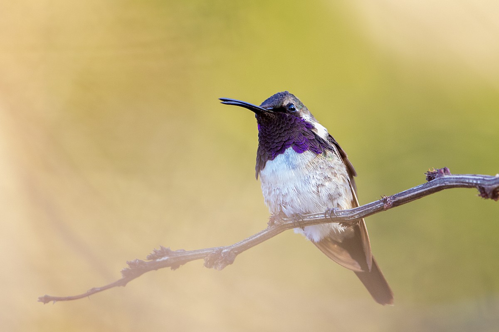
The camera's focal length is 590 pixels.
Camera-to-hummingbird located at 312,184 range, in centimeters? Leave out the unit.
19.5

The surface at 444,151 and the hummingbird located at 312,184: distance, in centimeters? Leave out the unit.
10.5

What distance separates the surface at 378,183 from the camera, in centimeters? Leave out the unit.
27.3

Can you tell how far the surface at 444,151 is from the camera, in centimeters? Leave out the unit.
27.3

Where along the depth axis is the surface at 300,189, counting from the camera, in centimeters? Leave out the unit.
19.5

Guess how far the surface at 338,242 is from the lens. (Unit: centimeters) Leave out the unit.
22.8

